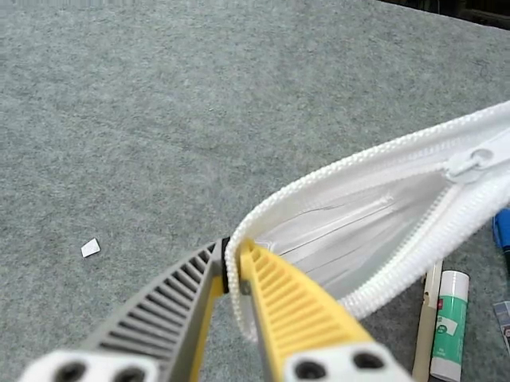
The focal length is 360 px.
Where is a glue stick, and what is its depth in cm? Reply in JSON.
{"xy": [449, 318], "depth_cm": 27.9}
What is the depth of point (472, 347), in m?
0.285
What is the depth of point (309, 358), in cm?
7.4
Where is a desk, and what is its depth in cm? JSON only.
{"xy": [119, 119], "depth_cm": 37.4}
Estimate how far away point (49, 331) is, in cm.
28.7
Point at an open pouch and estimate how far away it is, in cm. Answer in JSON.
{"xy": [359, 231], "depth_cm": 14.7}
